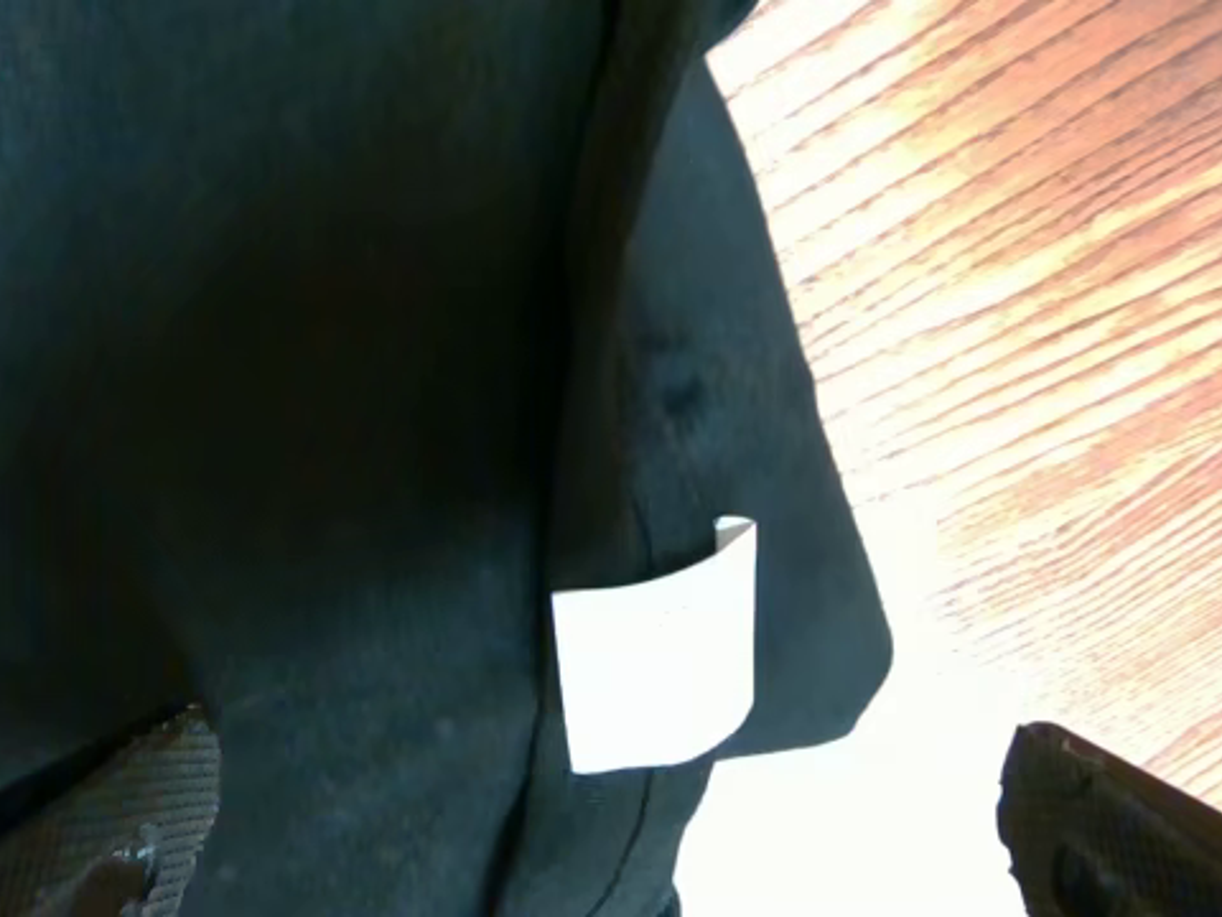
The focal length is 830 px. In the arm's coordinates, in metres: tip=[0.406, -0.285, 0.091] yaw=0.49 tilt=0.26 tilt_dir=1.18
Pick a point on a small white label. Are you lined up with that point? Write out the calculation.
Small white label: pixel (653, 638)
Spot straight below the gripper: (526, 493)
Error right in the picture ≈ 0.028 m
Error up in the picture ≈ -0.034 m
Picture right, in the arm's axes = (cos(yaw), sin(yaw)) = (cos(0.49), sin(0.49)) = (0.882, 0.471)
Picture up, in the arm's axes = (-sin(yaw), cos(yaw)) = (-0.471, 0.882)
Move = error right · picture right + error up · picture up = 0.028 · (0.882, 0.471) + (-0.034) · (-0.471, 0.882) = (0.041, -0.017) m
Target = tip + move = (0.406, -0.285) + (0.041, -0.017) = (0.447, -0.302) m
Length of the move = √(0.041² + (-0.017)²) = 0.044 m
Lined up (within 0.02 m)? 0.044 ≥ 0.02, so no
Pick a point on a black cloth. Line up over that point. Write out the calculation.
Black cloth: pixel (301, 368)
Spot straight below the gripper: (526, 493)
Error right in the picture ≈ -0.044 m
Error up in the picture ≈ 0.029 m
Picture right, in the arm's axes = (cos(yaw), sin(yaw)) = (cos(0.49), sin(0.49)) = (0.882, 0.471)
Picture up, in the arm's axes = (-sin(yaw), cos(yaw)) = (-0.471, 0.882)
Move = error right · picture right + error up · picture up = -0.044 · (0.882, 0.471) + 0.029 · (-0.471, 0.882) = (-0.052, 0.005) m
Target = tip + move = (0.406, -0.285) + (-0.052, 0.005) = (0.354, -0.280) m
Length of the move = √((-0.052)² + 0.005²) = 0.052 m
Lined up to begin with (within 0.02 m)? 0.052 ≥ 0.02, so no
